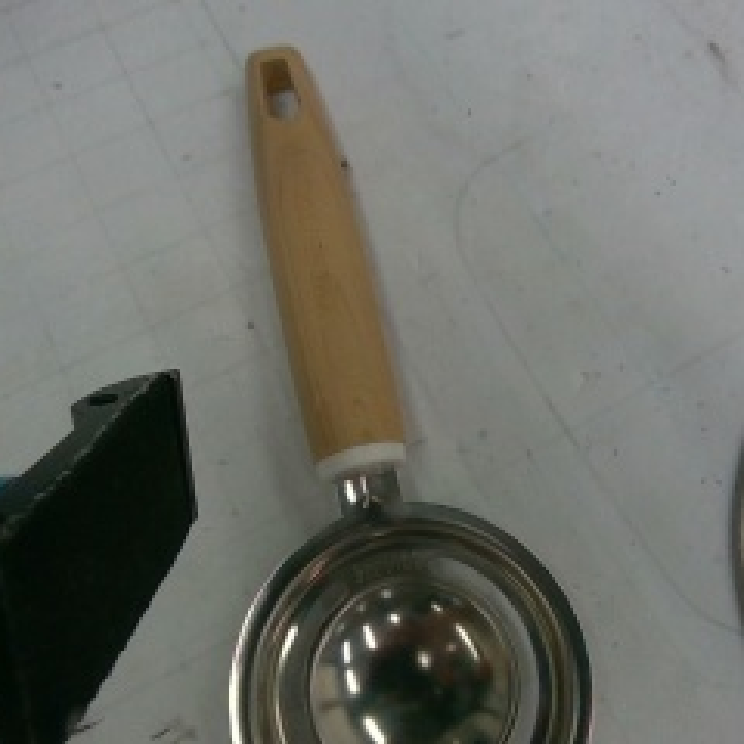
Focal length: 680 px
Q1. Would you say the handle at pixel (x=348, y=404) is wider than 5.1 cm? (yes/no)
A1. No.

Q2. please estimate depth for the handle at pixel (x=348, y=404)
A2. 14.7 cm.

